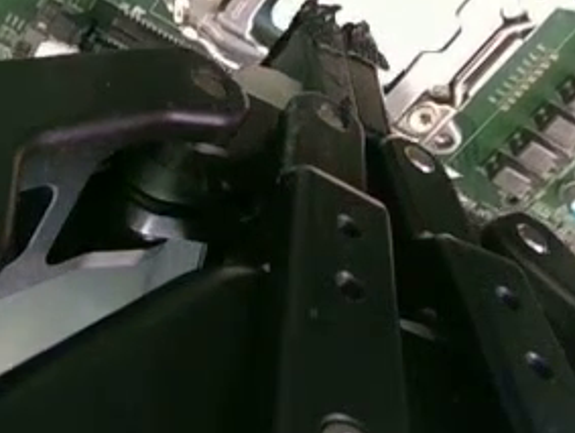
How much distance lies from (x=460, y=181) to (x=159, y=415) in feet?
0.611

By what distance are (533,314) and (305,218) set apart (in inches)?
1.12

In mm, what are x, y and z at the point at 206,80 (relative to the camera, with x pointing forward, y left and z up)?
(109, 11, 19)

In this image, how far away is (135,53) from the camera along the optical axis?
0.105 metres

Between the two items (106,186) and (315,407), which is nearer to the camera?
(315,407)

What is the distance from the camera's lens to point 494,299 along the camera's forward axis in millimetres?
93

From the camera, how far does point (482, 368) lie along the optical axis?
8.5 centimetres

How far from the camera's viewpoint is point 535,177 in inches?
9.39

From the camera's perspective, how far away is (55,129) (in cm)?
8.6

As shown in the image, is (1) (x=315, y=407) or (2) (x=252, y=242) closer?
(1) (x=315, y=407)

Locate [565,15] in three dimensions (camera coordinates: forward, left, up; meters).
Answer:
(0.206, -0.073, 0.052)

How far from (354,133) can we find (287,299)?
4.8 centimetres

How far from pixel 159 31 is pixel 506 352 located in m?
0.152

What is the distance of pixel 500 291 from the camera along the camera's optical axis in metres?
0.097

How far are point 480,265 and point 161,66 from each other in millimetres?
48

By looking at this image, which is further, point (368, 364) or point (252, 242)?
point (252, 242)

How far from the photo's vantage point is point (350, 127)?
122 mm

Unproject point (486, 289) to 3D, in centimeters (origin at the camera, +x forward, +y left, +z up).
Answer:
(9.5, -2.3, -0.8)

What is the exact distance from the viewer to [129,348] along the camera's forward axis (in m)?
0.073

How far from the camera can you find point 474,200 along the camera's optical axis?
24.7 centimetres
